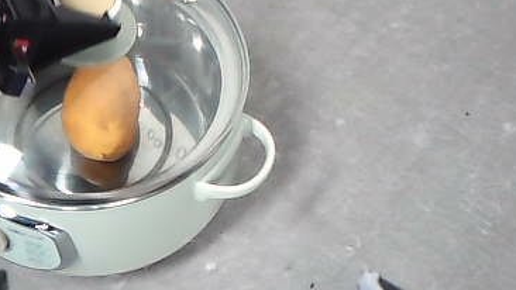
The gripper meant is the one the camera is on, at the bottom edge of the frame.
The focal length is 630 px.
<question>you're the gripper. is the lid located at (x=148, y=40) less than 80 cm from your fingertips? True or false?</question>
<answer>true</answer>
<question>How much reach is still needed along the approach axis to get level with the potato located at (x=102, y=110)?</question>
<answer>~36 cm</answer>
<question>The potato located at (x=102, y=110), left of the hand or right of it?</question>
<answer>left</answer>
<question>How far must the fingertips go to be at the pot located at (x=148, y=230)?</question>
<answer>~32 cm</answer>
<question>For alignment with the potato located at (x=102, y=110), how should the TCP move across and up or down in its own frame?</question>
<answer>6 cm left and 7 cm down</answer>
